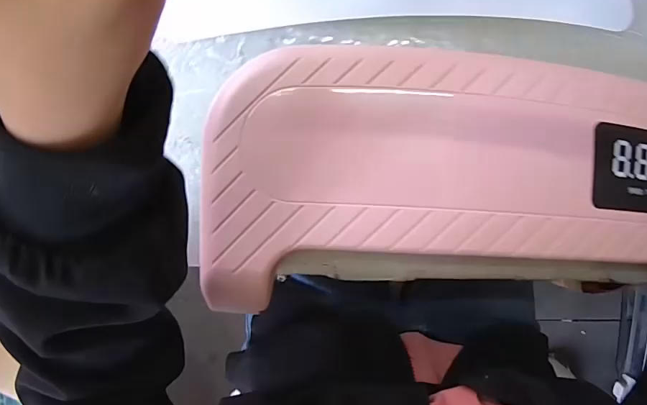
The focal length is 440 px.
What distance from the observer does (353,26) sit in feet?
1.069

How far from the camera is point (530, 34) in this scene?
1.026 feet

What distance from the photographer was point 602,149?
0.255m

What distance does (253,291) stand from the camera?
11.36 inches

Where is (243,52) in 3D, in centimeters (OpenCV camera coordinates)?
(-6.4, -11.9, 33.3)

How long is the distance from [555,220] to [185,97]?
29.0cm

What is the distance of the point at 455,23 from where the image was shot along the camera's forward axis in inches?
12.63

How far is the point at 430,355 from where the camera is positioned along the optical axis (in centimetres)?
40.4

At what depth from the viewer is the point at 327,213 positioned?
277 mm

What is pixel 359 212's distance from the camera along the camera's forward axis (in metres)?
0.275

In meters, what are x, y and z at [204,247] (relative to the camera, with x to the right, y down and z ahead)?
(-0.081, 0.029, 0.292)

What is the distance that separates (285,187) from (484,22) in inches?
8.09

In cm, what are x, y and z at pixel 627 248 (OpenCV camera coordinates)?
(21.2, 2.8, 25.7)

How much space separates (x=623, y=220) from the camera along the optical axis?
255mm
